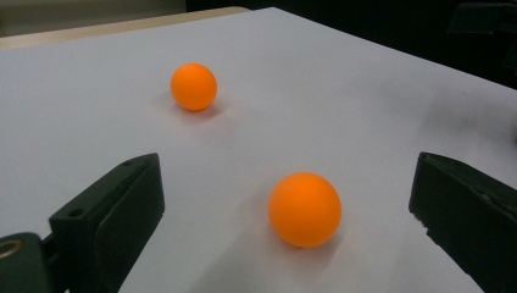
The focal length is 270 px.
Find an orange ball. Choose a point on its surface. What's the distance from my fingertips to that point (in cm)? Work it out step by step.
Where the fingertips would meet: at (281, 164), depth ≈ 11.4 cm
Orange ball: at (304, 208), depth ≈ 13.0 cm
Ahead = object depth - fingertip depth = 13.0 - 11.4 = 1.6 cm
Right of the fingertips ≈ 1.3 cm
Down from the fingertips ≈ 2.3 cm
Distance = sqrt(ahead^2 + right^2 + down^2) = sqrt(1.6^2 + 1.3^2 + 2.3^2) = 3.1 cm
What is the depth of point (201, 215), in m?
0.160
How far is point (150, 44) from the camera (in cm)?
33.8
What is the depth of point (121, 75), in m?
0.272
